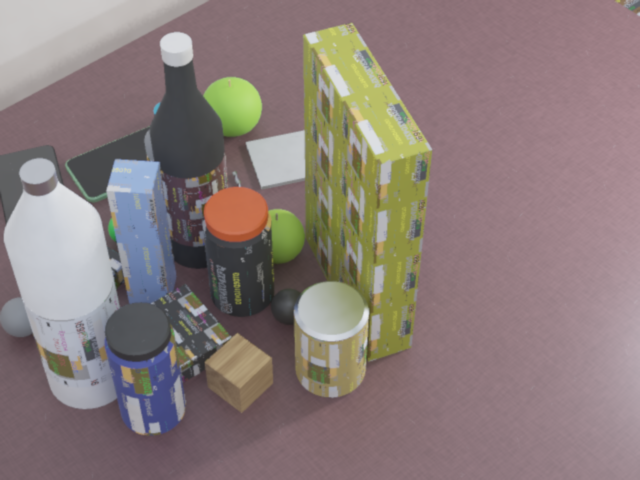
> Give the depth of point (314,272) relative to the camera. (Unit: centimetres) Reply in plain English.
134 centimeters, roughly.
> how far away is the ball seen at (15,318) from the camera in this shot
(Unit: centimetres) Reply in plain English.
125 centimeters from the camera.
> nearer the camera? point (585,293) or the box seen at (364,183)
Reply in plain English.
It looks like the box seen at (364,183) is nearer.
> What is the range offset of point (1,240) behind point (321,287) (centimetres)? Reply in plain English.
Just about 18 centimeters.
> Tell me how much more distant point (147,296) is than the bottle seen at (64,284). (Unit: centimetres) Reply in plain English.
Looks like 23 centimeters.
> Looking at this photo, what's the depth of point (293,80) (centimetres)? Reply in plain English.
Estimated at 154 centimeters.
